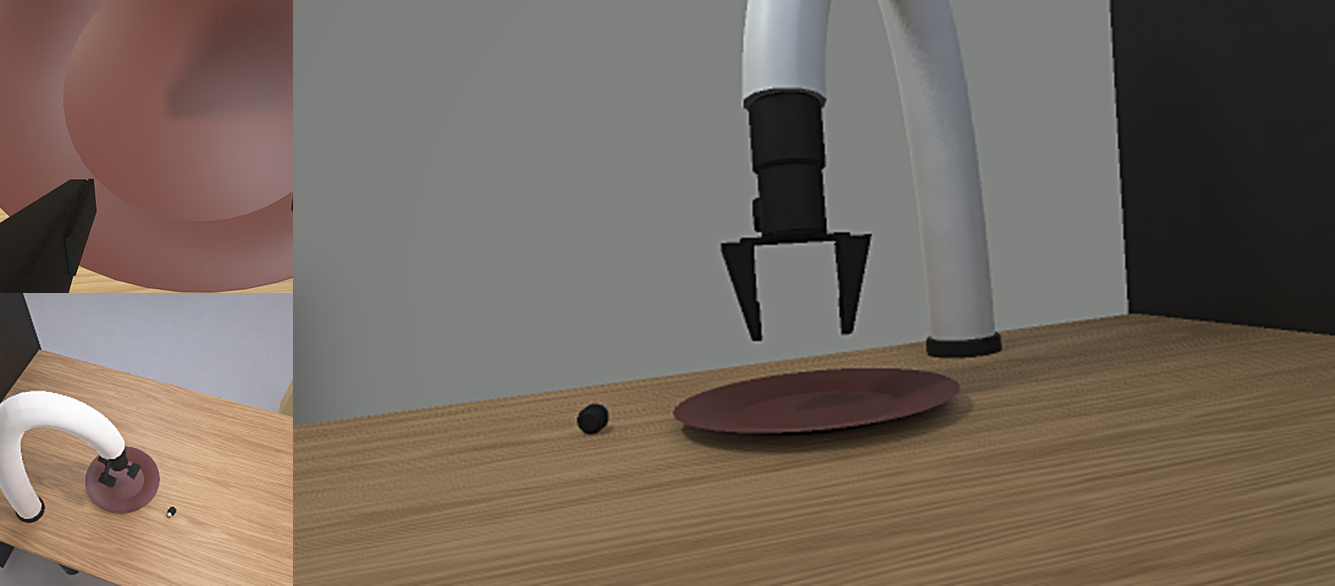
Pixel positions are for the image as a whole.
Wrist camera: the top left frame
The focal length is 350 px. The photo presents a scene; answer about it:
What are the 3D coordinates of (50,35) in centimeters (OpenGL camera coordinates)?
(-4.3, 5.0, -16.2)

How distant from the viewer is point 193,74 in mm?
170

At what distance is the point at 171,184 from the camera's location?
0.206 metres

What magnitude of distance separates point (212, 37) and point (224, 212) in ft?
0.350

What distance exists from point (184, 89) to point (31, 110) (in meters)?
0.078

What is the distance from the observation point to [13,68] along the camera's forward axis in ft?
0.553

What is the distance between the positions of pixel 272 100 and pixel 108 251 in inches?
5.32

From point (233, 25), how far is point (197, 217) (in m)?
0.117

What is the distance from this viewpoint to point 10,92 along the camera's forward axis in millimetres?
175

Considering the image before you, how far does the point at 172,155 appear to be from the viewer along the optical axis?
0.641 feet

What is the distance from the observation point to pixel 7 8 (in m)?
0.153

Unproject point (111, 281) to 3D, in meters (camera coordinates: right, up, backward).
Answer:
(-0.025, -0.099, -0.262)

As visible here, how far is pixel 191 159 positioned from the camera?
0.196 m

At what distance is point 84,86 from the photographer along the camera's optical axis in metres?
0.178
